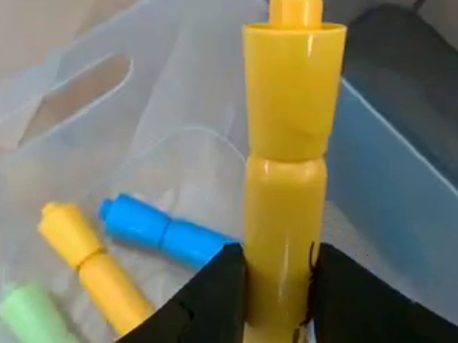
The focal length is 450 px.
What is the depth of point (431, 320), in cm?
6.8
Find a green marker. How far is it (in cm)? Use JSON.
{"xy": [26, 310], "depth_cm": 16.5}
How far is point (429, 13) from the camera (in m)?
0.256
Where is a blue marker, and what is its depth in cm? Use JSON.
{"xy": [137, 224], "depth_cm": 18.5}
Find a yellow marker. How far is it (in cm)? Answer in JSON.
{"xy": [64, 227], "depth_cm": 17.7}
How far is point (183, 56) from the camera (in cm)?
18.2
